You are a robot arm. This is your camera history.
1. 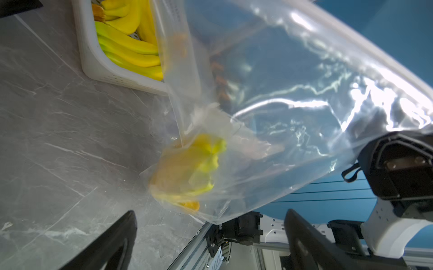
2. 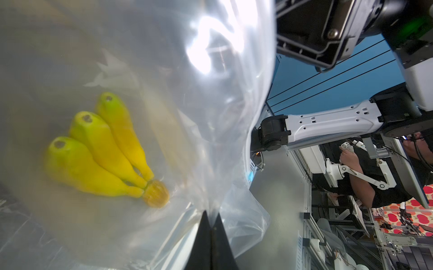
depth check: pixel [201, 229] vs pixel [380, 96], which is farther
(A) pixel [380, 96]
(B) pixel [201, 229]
(A)
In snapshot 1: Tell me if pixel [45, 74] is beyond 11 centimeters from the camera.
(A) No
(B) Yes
(B)
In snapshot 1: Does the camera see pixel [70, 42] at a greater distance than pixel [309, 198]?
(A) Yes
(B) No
(B)
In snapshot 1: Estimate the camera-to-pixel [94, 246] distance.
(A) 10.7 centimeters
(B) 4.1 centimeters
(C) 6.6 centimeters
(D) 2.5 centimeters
(C)
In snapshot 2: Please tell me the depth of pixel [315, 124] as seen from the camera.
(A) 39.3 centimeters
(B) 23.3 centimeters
(A)
